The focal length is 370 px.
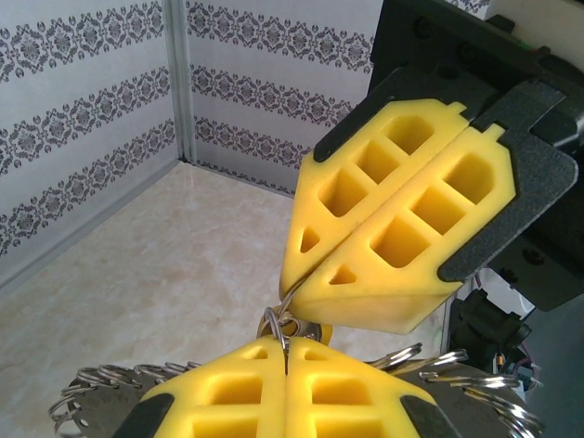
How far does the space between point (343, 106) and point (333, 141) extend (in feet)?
2.43

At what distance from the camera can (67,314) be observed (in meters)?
0.59

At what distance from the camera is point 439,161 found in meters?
0.09

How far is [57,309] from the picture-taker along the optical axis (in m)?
0.59

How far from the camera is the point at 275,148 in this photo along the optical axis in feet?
3.04

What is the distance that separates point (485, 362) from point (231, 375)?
0.62m

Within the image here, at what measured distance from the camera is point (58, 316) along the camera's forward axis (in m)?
0.58

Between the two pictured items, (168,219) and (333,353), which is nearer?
(333,353)

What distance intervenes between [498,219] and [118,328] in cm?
62.2

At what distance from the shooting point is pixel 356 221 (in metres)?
0.09

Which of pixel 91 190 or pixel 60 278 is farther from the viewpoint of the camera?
pixel 91 190

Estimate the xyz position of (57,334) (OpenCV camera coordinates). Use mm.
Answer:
(-370, 182, 559)

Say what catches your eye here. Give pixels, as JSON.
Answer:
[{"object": "keyring", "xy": [283, 324]}]

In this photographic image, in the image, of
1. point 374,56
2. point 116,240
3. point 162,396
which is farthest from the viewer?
point 116,240

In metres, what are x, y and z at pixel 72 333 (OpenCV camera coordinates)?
(-0.347, 0.181, 0.564)

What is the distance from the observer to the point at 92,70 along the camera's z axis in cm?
68.3

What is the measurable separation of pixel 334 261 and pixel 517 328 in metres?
0.54

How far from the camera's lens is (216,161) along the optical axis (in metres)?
1.03
